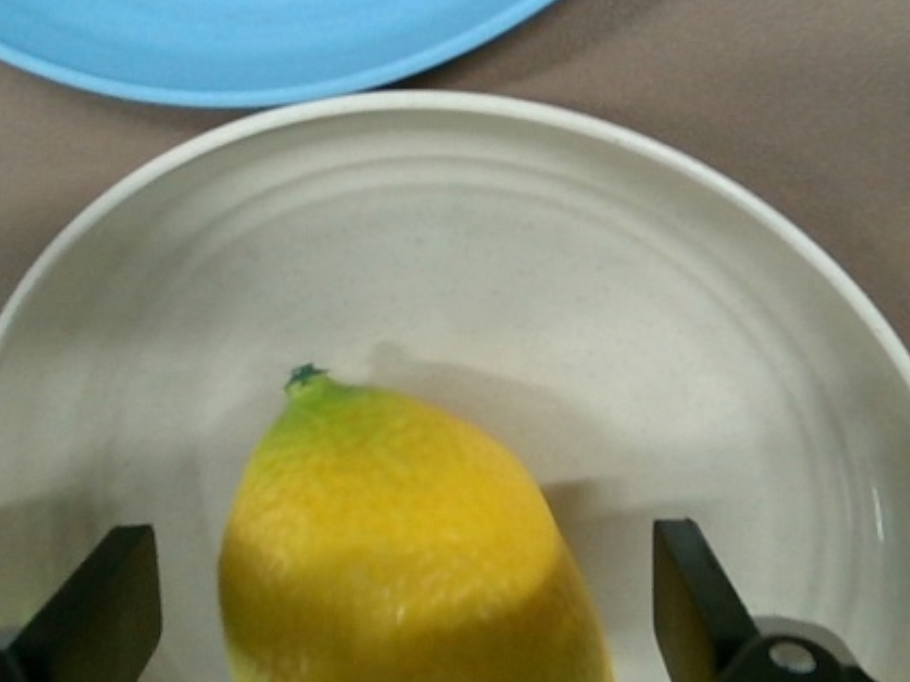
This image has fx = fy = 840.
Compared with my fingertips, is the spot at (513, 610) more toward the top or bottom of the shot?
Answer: bottom
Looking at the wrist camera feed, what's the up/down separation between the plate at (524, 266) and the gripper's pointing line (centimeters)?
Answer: up by 5.4 cm
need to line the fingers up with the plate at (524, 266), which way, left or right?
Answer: right
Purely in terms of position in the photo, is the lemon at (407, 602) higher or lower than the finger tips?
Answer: lower
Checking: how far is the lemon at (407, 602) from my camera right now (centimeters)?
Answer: 12.7 cm
